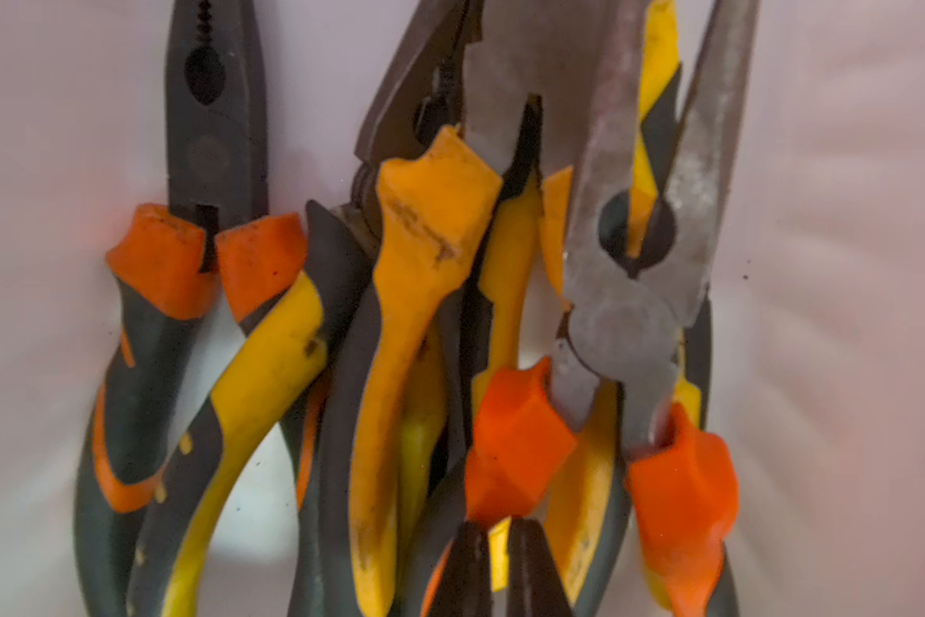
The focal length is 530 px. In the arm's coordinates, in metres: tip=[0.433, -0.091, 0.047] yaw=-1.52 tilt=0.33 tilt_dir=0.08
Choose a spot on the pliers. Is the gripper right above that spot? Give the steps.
Pliers: pixel (636, 299)
Where the gripper would land: (515, 537)
Error right in the image ~ 0.018 m
Error up in the image ~ 0.043 m
Image right, in the arm's axes = (cos(yaw), sin(yaw)) = (cos(-1.52), sin(-1.52)) = (0.051, -0.999)
Image up, in the arm's axes = (-sin(yaw), cos(yaw)) = (0.999, 0.051)
Move = error right * image right + error up * image up = 0.018 * (0.051, -0.999) + 0.043 * (0.999, 0.051) = (0.044, -0.016) m
Target = tip + move = (0.433, -0.091) + (0.044, -0.016) = (0.477, -0.107) m
Length of the move = sqrt(0.044**2 + (-0.016)**2) = 0.047 m
Lined up (within 0.02 m)? 0.047 >= 0.02, so no
